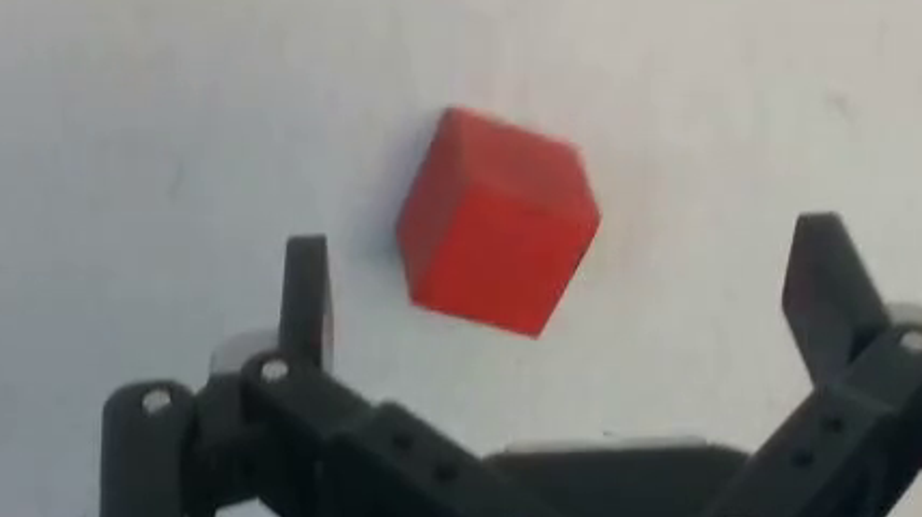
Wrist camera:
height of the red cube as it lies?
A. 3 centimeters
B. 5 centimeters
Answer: B
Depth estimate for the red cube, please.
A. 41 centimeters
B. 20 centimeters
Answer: A
